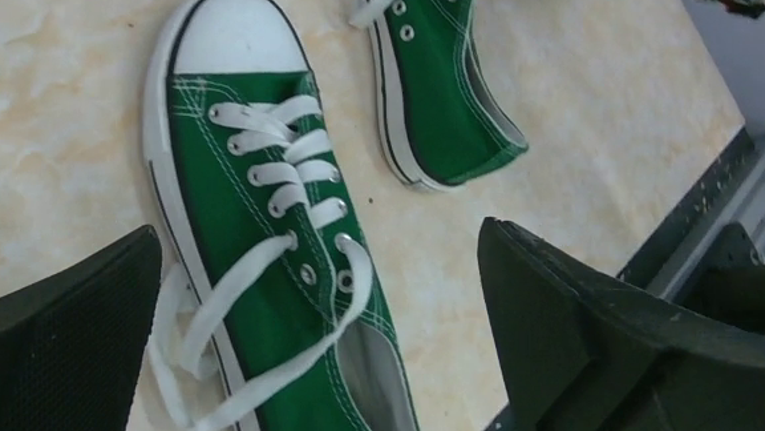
Input: If the white toe cap near (237, 37) were shoved to the right across the picture, would it head toward the middle or the edge?
Output: The middle.
Input: Which side of the photo is the white toe cap near (237, 37) not on, right or left?
Output: Right.
Input: To crop the white toe cap near (237, 37) out of the photo while keeping the green shoe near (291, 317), which edge should you trim from: bottom or top?
Output: Top.
